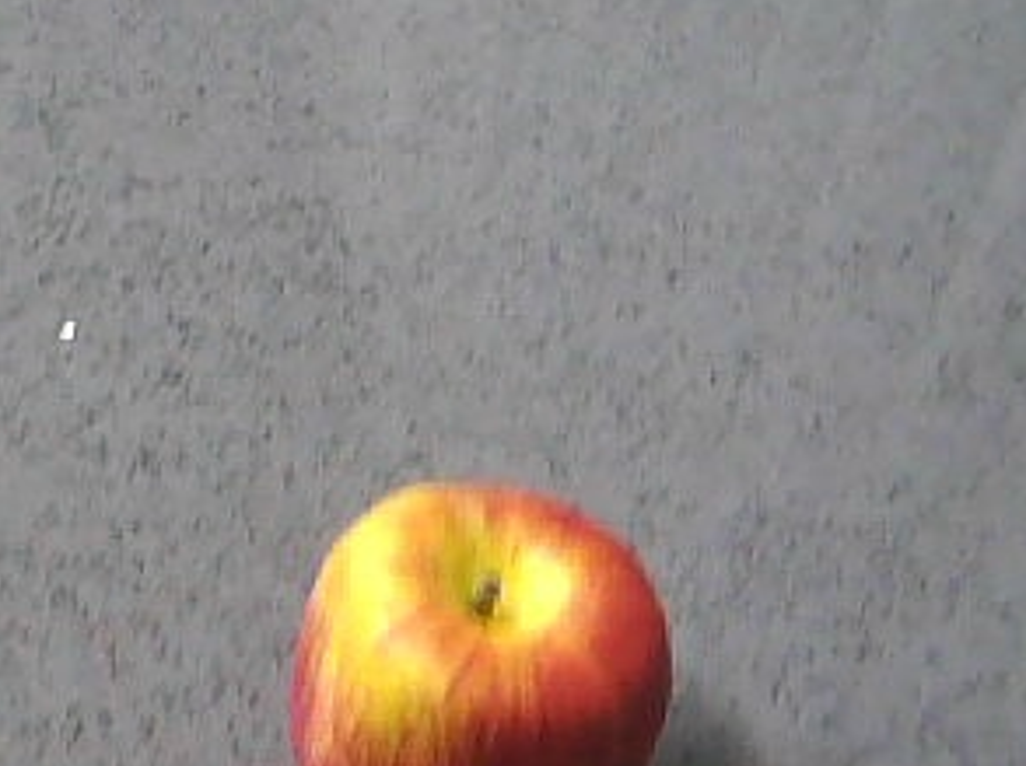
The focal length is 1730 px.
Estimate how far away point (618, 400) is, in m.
0.460
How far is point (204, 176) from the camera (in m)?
0.529
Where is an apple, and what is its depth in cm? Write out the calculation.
Position in the image: (481, 666)
Opposite edges: (298, 642), (655, 731)
Span in pixels = √((655 - 298)² + (731 - 642)²) = 368 px
Physical span ≈ 6.8 cm
Distance from the camera = focal length × physical span / span in pixels = 1730 × 6.8 / 368 = 32.0 cm
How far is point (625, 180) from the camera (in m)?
0.540
